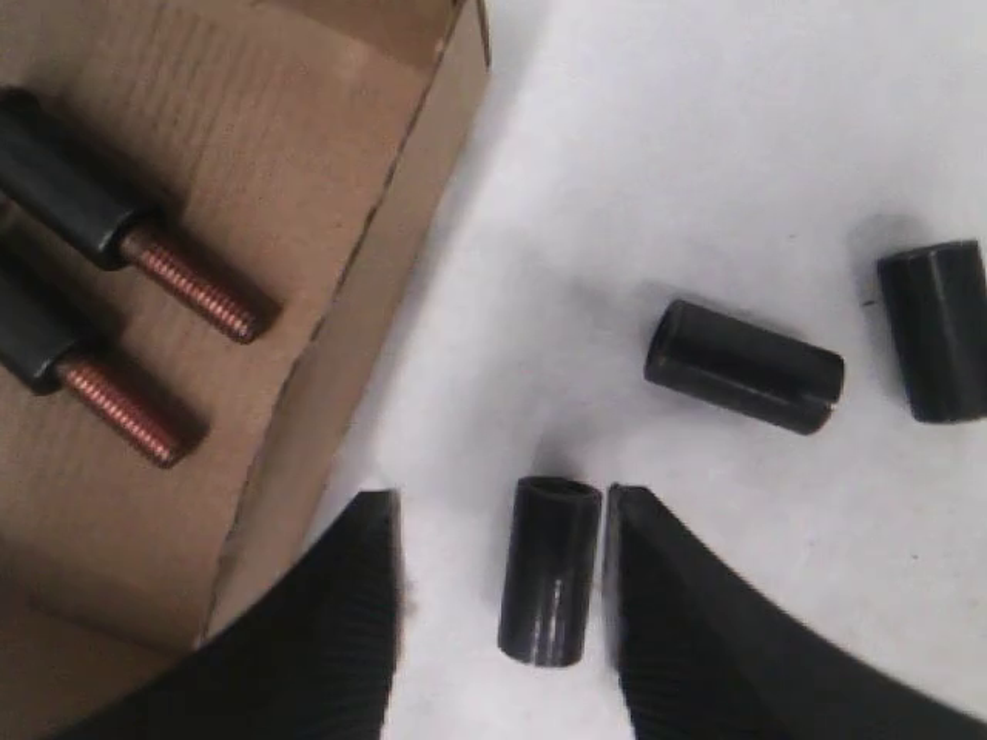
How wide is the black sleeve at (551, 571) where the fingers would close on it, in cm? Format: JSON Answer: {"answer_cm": 1.7}
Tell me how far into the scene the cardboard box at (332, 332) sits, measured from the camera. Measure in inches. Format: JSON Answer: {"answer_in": 4.8}
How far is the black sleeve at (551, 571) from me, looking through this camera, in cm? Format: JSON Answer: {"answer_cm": 14.9}
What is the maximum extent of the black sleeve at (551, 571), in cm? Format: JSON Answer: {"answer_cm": 3.6}
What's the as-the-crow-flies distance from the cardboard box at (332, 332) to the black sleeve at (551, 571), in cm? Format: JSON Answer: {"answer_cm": 6.5}
